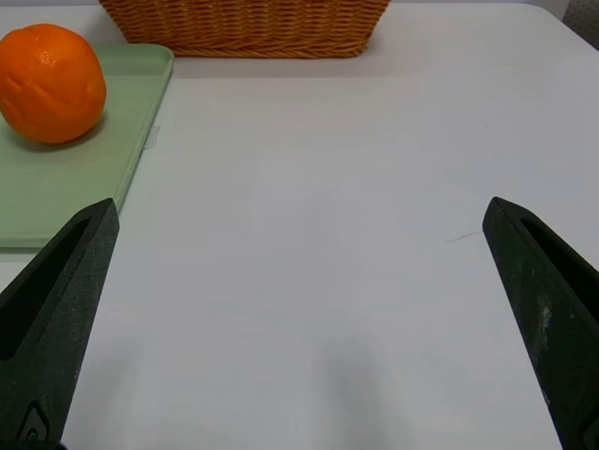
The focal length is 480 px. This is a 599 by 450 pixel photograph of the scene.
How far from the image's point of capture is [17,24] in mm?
518

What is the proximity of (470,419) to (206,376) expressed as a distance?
109 mm

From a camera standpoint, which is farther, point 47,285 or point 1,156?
point 1,156

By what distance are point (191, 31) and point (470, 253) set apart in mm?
316

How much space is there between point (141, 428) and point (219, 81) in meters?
0.31

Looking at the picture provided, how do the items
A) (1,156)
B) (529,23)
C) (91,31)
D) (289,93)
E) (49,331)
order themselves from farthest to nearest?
1. (529,23)
2. (91,31)
3. (289,93)
4. (1,156)
5. (49,331)

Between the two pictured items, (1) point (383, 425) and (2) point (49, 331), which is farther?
(1) point (383, 425)

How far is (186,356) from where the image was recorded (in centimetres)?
21.1

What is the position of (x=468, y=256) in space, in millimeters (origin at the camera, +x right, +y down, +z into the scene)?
(90, 17, 268)

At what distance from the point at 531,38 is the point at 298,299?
0.42 meters

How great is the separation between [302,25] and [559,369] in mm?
396

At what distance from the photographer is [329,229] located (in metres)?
0.28

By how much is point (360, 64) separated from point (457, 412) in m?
0.34

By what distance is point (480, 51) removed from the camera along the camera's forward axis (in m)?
0.48

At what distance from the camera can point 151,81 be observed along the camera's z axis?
0.41 m

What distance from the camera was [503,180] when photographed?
32.1 centimetres

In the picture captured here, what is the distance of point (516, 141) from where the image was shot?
35.9 centimetres

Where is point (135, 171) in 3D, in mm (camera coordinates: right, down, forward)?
(-110, -36, 313)

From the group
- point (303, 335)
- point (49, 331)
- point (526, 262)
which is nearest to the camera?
point (49, 331)

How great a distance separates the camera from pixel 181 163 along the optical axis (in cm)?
32.3

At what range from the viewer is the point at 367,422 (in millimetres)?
193

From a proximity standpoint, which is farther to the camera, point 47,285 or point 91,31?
point 91,31

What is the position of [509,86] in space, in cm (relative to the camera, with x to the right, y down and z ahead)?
(17.7, -11.7, 42.5)
